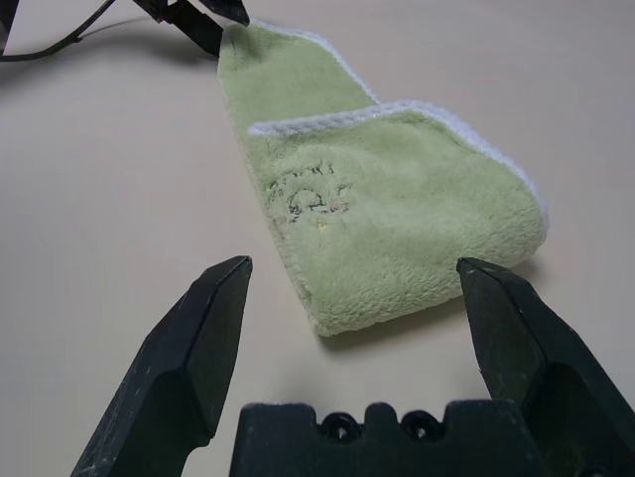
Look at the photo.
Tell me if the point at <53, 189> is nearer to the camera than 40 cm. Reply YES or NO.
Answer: YES
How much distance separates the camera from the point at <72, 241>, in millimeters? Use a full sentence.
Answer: The depth of the point at <72, 241> is 206 mm.
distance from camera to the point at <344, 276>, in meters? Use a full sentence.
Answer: The point at <344, 276> is at a depth of 0.143 m.
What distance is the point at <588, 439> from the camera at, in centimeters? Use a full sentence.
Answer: The point at <588, 439> is at a depth of 6.9 cm.
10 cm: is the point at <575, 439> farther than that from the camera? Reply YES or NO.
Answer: NO
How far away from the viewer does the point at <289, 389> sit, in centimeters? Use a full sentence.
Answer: The point at <289, 389> sits 16.0 cm from the camera.
